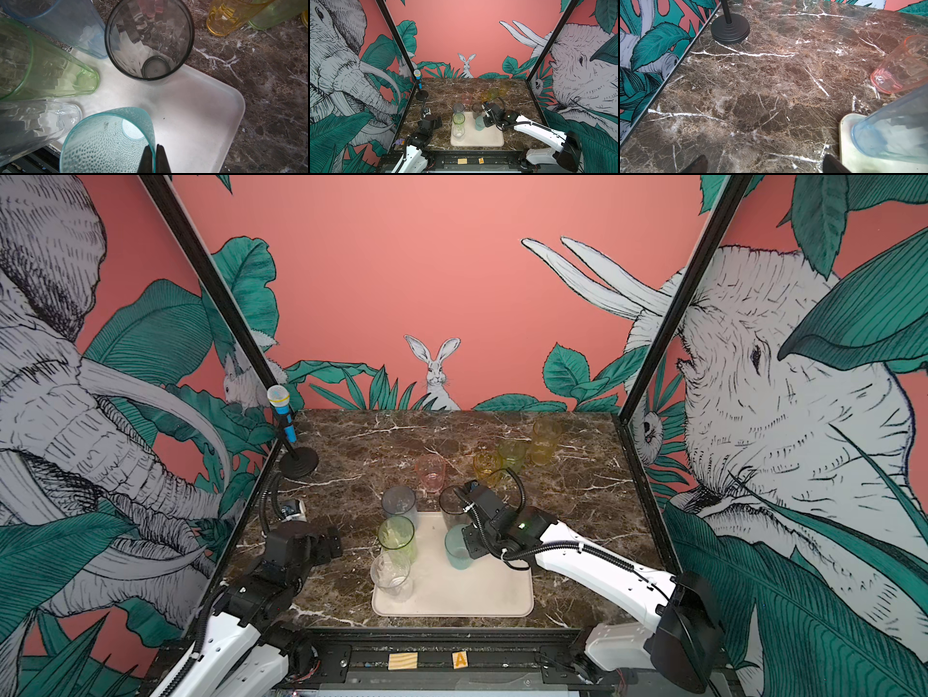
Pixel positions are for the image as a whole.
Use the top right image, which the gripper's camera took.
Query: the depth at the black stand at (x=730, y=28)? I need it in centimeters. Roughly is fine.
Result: 33
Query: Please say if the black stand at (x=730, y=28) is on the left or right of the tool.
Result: left
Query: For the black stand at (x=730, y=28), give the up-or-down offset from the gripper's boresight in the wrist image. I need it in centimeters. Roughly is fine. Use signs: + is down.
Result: -9
